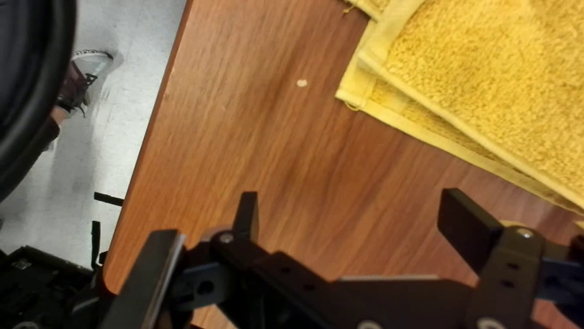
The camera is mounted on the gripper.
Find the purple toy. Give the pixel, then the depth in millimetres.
I can't answer that: there isn't a purple toy in the photo.

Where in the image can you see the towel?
(484, 78)

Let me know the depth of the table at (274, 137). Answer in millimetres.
It's roughly 201 mm from the lens.

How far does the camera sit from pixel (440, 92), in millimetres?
Approximately 183 mm.

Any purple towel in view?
No.

